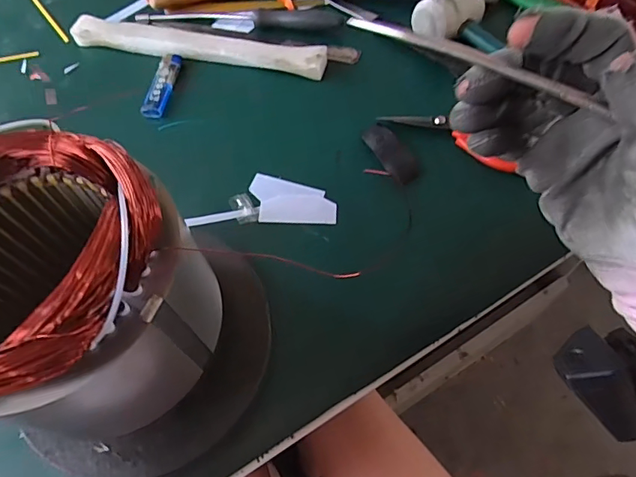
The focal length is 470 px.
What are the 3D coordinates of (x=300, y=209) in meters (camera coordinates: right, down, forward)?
(-0.016, -0.027, 0.430)

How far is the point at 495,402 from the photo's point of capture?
1026 millimetres

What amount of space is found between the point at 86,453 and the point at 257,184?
25.5 centimetres

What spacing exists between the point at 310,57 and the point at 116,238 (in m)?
0.34

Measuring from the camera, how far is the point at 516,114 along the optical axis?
22.9cm

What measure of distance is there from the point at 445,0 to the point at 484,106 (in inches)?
12.76

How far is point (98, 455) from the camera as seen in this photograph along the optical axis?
32.7 cm

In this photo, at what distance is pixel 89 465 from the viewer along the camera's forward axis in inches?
12.79

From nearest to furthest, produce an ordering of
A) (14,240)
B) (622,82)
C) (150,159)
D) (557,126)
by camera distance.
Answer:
(622,82), (557,126), (14,240), (150,159)

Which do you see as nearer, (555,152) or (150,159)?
(555,152)

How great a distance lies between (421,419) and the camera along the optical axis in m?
0.97

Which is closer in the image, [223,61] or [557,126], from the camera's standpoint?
[557,126]

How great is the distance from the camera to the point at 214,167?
47.6 centimetres

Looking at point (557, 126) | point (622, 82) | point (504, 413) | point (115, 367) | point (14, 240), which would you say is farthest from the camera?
point (504, 413)

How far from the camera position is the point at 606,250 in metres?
0.22

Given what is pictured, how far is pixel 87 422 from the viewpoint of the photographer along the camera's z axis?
0.33 m

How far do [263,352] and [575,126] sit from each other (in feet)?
0.85

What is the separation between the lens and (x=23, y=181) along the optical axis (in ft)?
0.91

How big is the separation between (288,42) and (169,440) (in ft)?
1.43

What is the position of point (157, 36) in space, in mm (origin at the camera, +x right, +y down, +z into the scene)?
(-182, -229, 534)

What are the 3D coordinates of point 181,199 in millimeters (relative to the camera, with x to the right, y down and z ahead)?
(-132, -37, 455)

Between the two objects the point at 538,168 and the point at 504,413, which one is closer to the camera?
the point at 538,168
